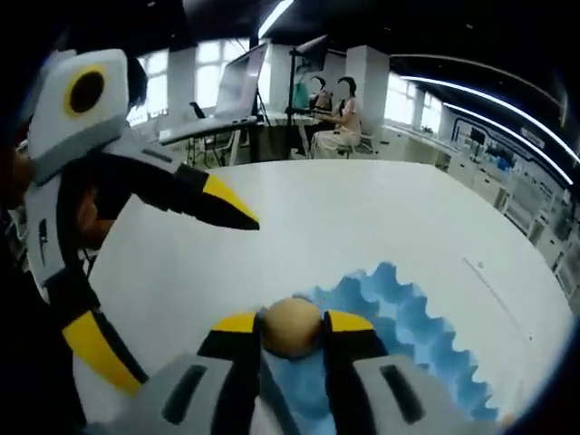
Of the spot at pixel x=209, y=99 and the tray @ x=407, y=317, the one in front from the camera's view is the tray @ x=407, y=317.
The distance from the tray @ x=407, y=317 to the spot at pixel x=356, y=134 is 2154 mm.
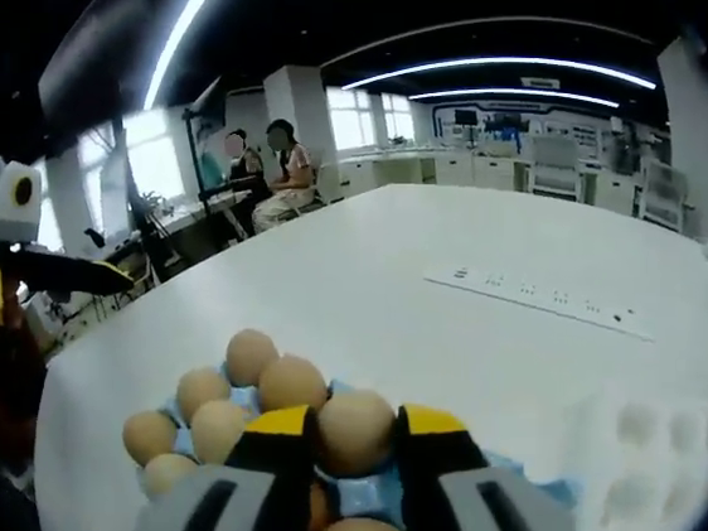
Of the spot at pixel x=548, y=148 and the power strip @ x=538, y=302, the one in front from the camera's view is the power strip @ x=538, y=302.
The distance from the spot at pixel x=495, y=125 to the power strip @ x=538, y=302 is 5441 mm.
